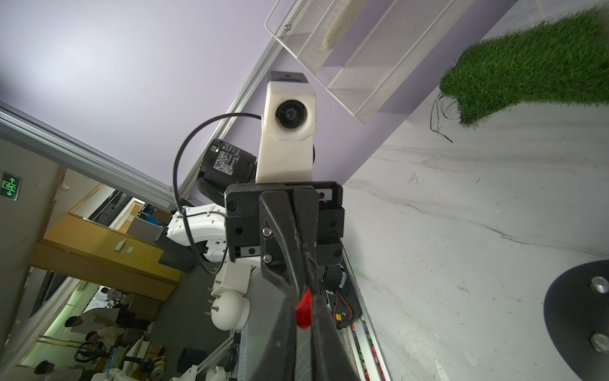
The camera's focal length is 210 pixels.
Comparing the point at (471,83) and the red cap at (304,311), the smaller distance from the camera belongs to the red cap at (304,311).
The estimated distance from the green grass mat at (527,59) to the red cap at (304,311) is 52.6 centimetres.
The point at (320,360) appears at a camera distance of 6.2 centimetres.
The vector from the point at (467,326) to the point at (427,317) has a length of 5.6 centimetres.
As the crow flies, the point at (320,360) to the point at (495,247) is 40.0 centimetres.
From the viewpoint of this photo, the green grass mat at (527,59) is 35.8 centimetres away.
